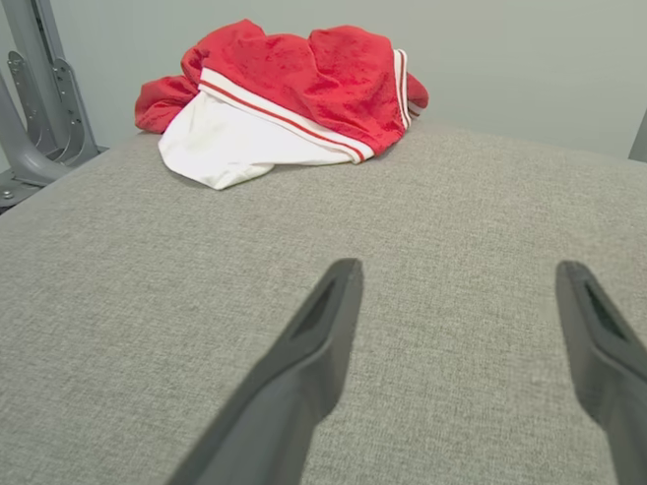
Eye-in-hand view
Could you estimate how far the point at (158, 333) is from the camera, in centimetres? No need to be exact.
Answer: 24 cm
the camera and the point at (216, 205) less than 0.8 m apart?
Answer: Yes
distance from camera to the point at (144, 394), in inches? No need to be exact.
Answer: 9 in
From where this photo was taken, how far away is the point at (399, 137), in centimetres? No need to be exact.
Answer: 41 cm
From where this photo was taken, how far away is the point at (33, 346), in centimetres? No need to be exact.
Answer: 24 cm
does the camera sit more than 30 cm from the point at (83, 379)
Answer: No
